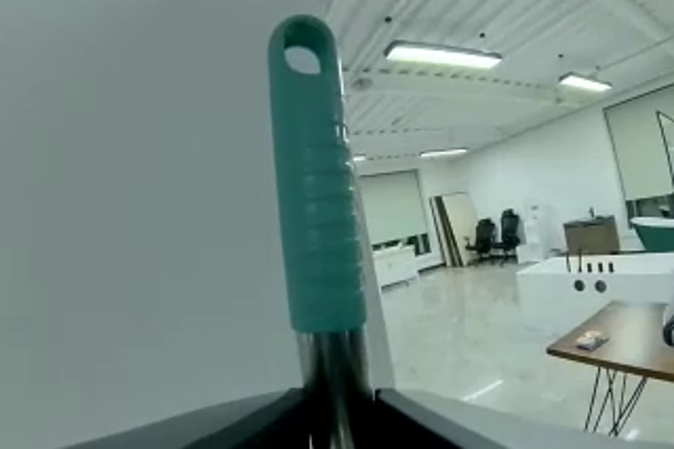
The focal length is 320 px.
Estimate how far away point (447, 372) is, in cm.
250.5
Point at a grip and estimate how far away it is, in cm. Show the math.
Pixel: (314, 203)
Opposite edges: (277, 177), (353, 171)
Size in the image = √((353 - 277)² + (177 - 171)²) = 76 px
True size ≈ 2.2 cm
Distance from the camera = focal length · true size / size in the image = 320 · 2.2 / 76 = 9.3 cm
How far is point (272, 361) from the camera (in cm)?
18.9
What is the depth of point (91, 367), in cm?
15.2
